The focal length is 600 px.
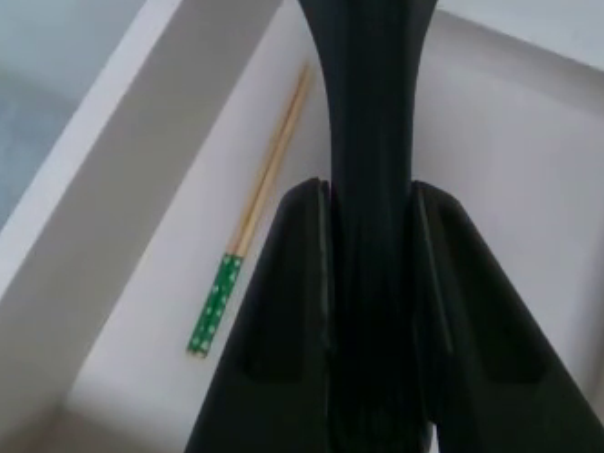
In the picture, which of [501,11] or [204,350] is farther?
[204,350]

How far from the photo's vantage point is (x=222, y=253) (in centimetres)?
44.7

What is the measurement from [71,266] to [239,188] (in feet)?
0.49

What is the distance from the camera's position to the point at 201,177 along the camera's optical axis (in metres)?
0.46

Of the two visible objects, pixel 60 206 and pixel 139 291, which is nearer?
pixel 60 206

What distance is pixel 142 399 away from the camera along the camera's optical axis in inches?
16.30

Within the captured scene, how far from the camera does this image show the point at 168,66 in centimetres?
35.9

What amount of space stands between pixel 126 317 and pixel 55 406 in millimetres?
72

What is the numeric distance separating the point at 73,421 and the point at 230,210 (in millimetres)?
181

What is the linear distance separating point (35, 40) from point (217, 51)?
232 mm

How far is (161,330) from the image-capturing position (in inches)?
16.84

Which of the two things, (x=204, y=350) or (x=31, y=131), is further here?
(x=31, y=131)

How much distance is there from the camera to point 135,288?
0.43 m

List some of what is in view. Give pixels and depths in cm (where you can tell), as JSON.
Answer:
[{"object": "chopsticks", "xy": [246, 228], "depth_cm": 45.4}, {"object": "black utensil", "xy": [361, 91]}]

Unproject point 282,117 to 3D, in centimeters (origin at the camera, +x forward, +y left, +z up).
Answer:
(47.0, 1.5, 8.7)

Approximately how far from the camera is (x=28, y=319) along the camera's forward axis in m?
0.32

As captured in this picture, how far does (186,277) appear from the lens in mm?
439

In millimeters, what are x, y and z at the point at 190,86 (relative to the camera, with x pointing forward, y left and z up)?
(398, 75, 94)
